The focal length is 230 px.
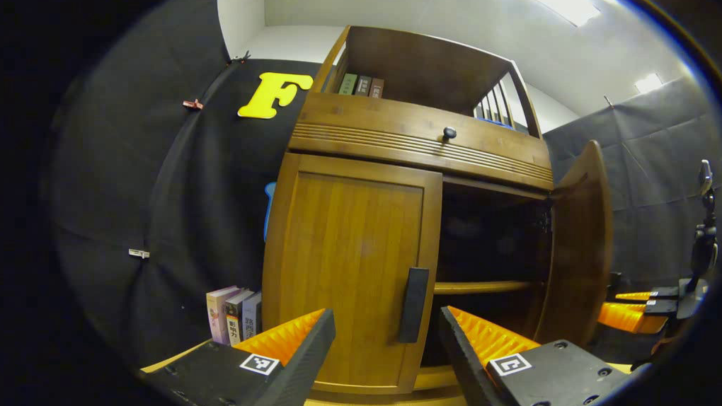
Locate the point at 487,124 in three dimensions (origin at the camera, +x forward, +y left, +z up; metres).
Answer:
(0.407, -0.268, 0.196)

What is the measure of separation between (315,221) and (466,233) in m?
0.527

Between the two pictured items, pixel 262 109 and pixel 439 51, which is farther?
pixel 262 109

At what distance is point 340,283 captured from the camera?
13.27 inches

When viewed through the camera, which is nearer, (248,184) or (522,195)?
(522,195)

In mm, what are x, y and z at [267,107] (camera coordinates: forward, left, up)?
(841, 411, 460)

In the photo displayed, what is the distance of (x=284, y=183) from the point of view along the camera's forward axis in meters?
0.358

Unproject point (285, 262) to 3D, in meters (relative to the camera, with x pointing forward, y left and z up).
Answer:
(0.335, 0.121, -0.106)

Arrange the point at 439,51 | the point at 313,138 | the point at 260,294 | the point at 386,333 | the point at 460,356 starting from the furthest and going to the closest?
the point at 439,51, the point at 260,294, the point at 313,138, the point at 386,333, the point at 460,356

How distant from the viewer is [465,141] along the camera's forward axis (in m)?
0.391

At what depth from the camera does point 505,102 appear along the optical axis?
57.8cm

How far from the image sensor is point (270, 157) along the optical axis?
2.625 ft

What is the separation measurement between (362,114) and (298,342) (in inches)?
16.04

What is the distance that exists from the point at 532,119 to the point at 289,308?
75.2 cm

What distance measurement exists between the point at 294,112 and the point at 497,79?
830 millimetres

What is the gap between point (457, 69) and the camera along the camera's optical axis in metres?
0.636

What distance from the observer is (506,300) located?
0.458m

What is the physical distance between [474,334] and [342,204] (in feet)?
0.964

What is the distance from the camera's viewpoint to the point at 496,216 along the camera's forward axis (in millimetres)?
609

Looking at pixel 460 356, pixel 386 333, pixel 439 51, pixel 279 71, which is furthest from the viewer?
pixel 279 71

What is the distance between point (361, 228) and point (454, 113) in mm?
326

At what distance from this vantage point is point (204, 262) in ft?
2.150

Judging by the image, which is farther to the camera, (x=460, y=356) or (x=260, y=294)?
(x=260, y=294)
